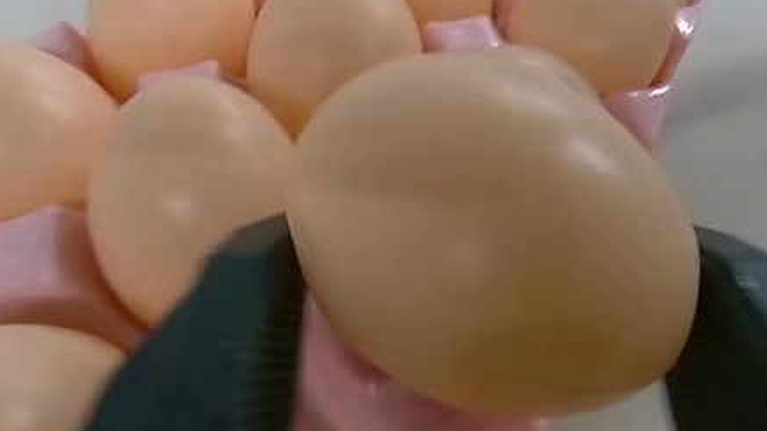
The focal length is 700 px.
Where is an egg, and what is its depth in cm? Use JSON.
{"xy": [495, 245], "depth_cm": 7.3}
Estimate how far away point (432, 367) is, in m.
0.076
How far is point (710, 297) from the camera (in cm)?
7.9
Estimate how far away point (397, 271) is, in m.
0.076
